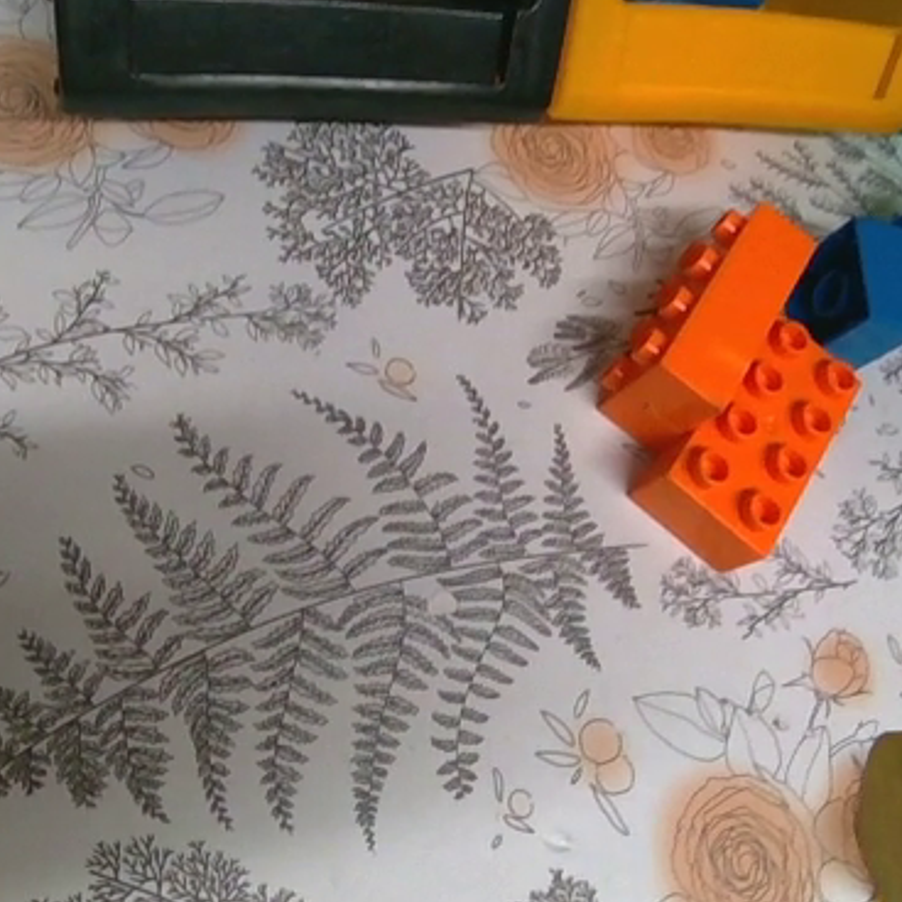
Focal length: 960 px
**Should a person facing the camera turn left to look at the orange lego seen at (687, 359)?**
yes

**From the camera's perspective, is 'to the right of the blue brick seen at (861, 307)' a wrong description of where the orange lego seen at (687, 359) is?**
yes

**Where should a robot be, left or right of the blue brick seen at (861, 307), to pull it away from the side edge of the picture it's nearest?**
left

